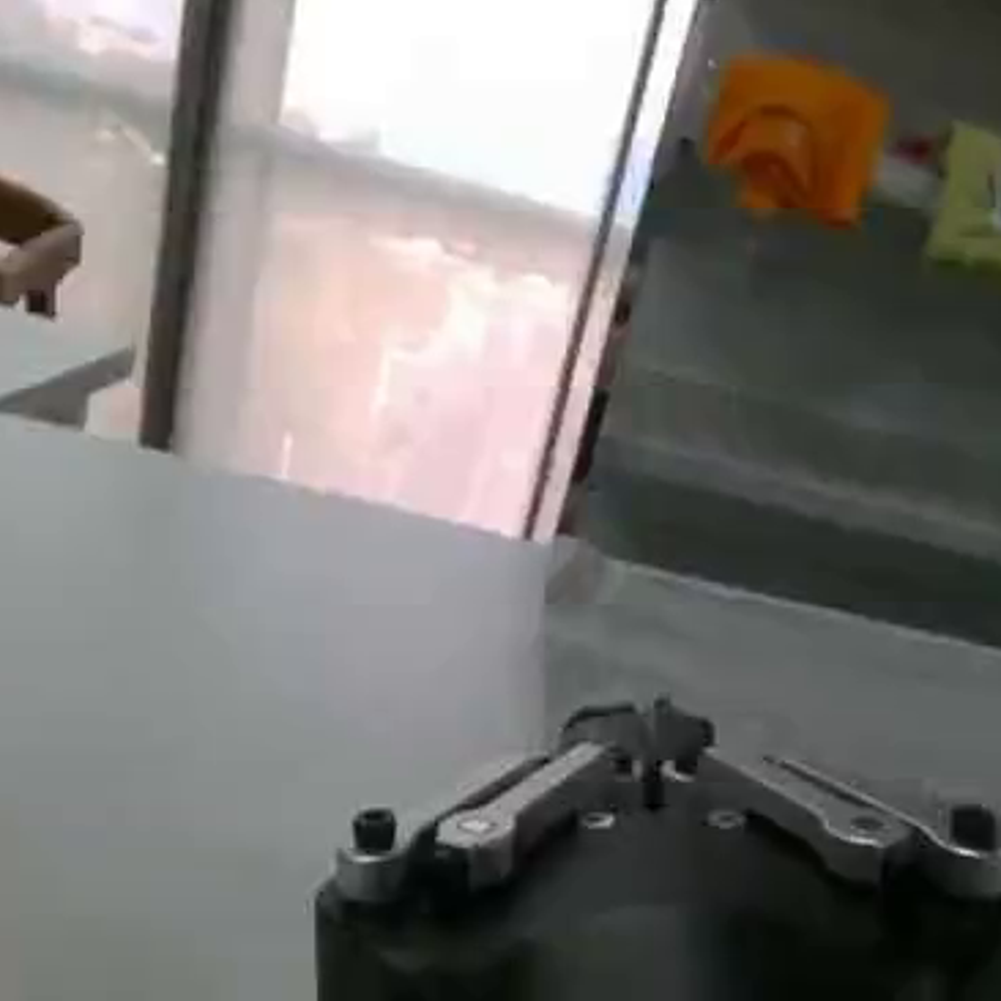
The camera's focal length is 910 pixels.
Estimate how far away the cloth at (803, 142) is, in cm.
95.8
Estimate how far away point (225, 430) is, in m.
1.651
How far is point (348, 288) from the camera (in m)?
1.567
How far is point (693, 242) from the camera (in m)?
1.336
